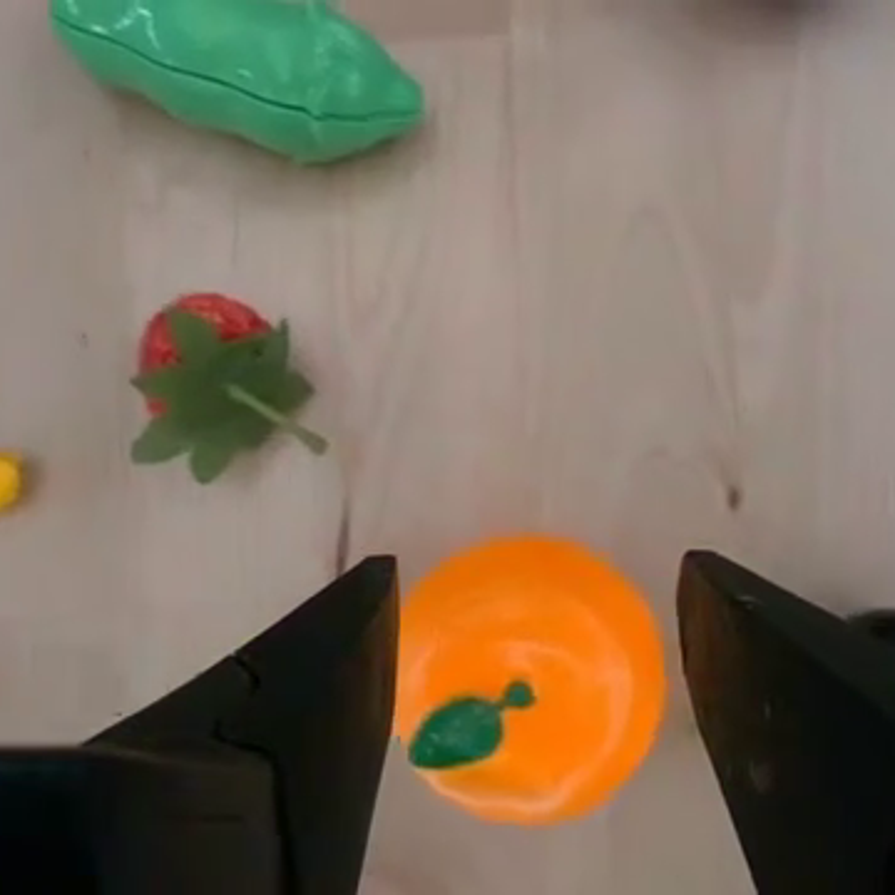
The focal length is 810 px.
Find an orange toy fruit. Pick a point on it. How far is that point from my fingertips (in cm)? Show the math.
Where the fingertips would meet: pixel (522, 596), depth ~ 11.0 cm
Orange toy fruit: pixel (530, 674), depth ~ 13.3 cm
Forward = object depth - fingertip depth = 13.3 - 11.0 = 2.3 cm
Right of the fingertips ~ 0.4 cm
Down from the fingertips ~ 1.7 cm
Straight-line distance = sqrt(forward**2 + right**2 + down**2) = sqrt(2.3**2 + 0.4**2 + 1.7**2) = 2.9 cm
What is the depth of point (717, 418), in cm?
18.0
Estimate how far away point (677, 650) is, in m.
0.092
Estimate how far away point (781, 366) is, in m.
0.181
